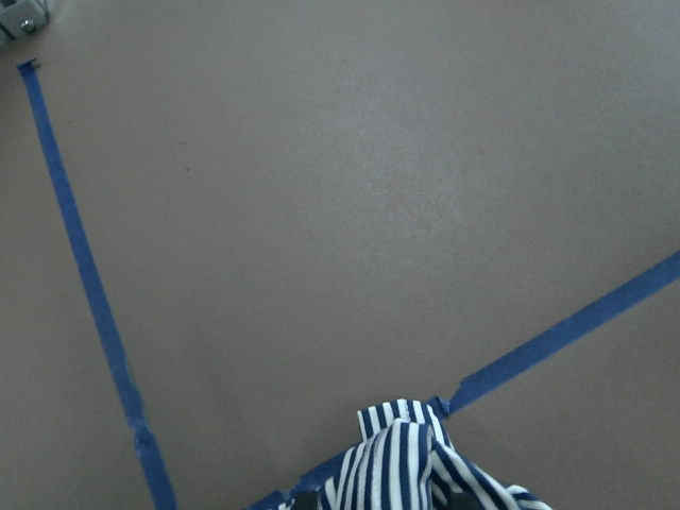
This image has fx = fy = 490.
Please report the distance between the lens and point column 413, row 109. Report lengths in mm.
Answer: 283 mm.
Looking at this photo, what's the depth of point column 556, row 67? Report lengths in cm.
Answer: About 27.9 cm from the camera.
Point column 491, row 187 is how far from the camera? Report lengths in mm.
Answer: Somewhere near 253 mm.
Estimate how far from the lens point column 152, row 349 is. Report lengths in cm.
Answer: Maybe 24.7 cm.
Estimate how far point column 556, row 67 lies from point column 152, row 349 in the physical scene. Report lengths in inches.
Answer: Estimated: 10.5 in.
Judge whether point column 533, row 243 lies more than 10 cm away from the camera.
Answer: Yes.
